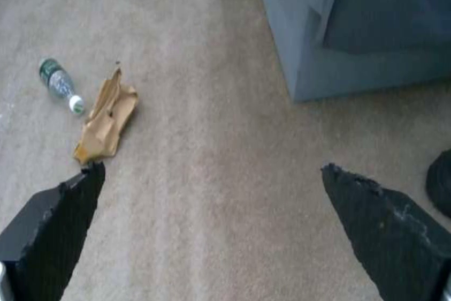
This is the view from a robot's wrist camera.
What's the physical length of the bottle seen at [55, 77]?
Approximately 6.3 inches.
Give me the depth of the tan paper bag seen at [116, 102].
Approximately 23.4 inches.
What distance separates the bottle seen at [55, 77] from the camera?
Approximately 25.7 inches.
